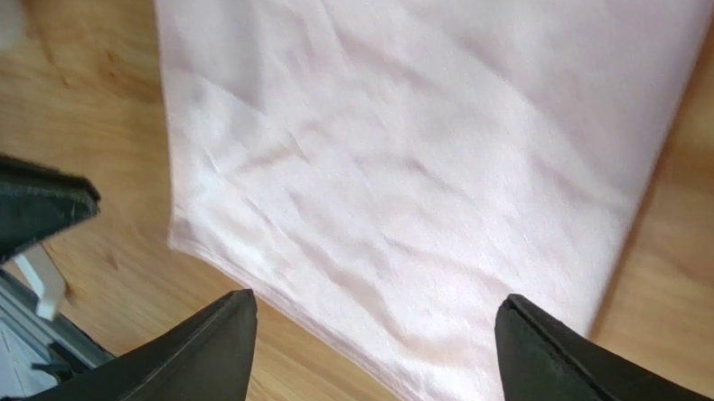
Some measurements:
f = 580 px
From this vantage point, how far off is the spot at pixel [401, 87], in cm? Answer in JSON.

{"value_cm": 22.1}

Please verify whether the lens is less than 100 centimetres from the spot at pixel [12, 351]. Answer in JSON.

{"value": true}

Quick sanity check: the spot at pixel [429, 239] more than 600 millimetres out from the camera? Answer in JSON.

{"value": false}

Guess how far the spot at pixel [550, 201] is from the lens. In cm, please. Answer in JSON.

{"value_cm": 19.3}

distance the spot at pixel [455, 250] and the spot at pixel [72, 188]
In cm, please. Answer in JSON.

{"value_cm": 16.0}

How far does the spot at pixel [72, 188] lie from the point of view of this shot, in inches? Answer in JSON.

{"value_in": 9.7}

